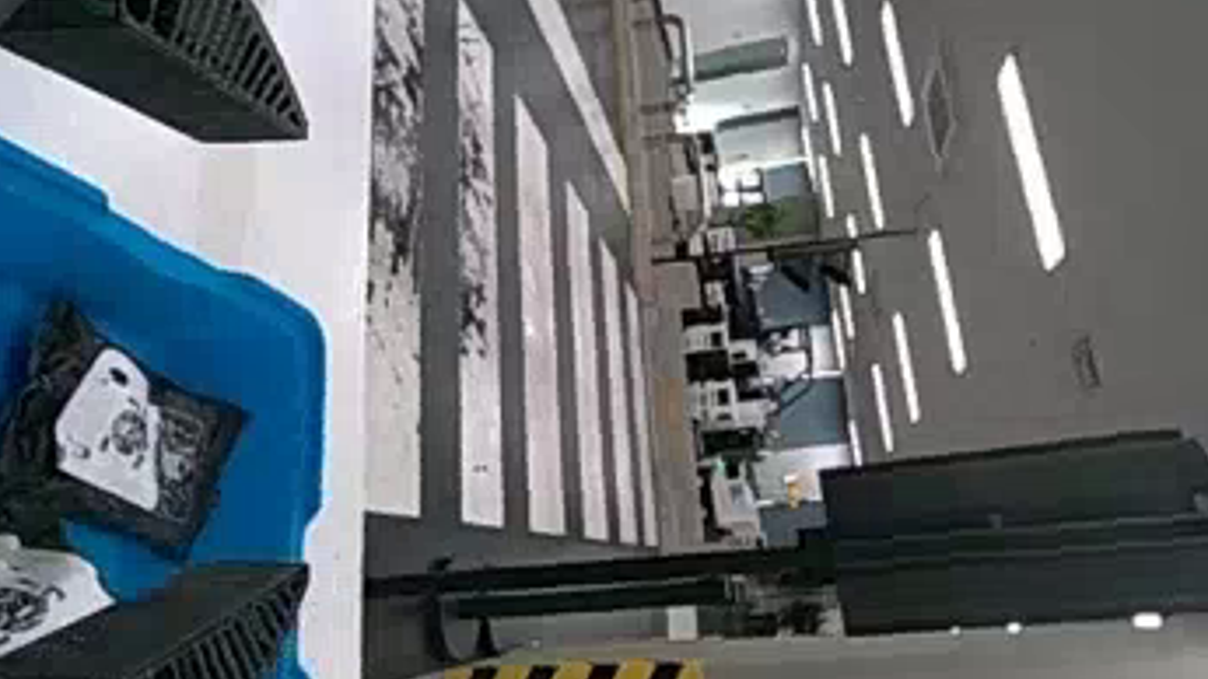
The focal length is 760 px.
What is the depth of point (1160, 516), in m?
1.36
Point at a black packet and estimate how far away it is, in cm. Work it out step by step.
Pixel: (155, 435)
Endpoints: (14, 401), (217, 479)
Apparent size = √((217 − 14)² + (479 − 401)²) = 217 px
Real size ≈ 11.0 cm
Depth = focal length × real size / apparent size = 760 × 11.0 / 217 = 38.5 cm
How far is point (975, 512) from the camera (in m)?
1.46
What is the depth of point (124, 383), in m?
0.35
